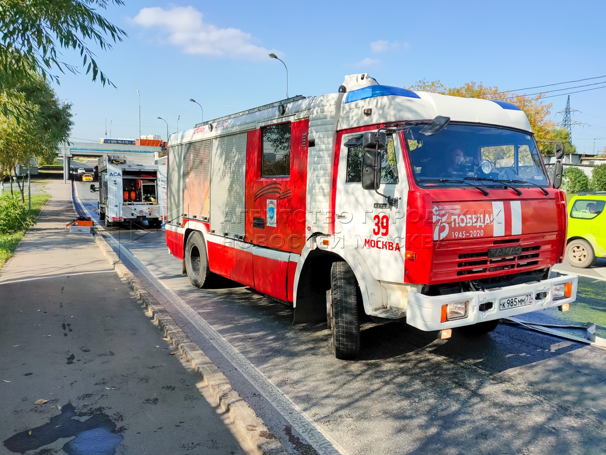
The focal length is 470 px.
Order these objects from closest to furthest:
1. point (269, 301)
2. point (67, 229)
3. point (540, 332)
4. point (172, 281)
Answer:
point (540, 332) → point (269, 301) → point (172, 281) → point (67, 229)

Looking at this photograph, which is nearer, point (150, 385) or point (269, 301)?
point (150, 385)

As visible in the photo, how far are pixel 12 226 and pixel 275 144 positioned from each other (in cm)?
1477

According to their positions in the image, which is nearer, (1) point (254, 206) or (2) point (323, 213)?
(2) point (323, 213)

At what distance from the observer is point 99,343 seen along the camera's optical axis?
232 inches

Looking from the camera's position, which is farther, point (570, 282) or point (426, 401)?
point (570, 282)

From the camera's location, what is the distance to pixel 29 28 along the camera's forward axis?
5.73 meters

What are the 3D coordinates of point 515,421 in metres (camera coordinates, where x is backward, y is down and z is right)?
(-4.04, 1.68, 1.85)

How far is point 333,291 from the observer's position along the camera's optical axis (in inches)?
209

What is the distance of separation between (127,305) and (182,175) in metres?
3.29

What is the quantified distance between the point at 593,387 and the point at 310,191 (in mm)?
3679

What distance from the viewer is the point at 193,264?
30.9ft

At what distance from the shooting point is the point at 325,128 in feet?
18.3

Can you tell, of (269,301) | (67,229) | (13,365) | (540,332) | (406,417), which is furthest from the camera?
(67,229)

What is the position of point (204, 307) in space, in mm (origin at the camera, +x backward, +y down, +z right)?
(-7861, 1341, -1653)

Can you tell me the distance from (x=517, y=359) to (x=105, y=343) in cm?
502

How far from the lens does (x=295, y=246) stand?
6.10 meters

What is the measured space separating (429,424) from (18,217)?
60.5 feet

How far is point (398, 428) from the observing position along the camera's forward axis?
13.0 ft

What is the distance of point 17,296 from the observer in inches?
318

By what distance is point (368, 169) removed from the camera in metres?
4.73

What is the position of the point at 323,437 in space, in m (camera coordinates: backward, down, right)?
(-3.83, 1.72, 0.17)

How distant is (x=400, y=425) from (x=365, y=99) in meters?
3.31
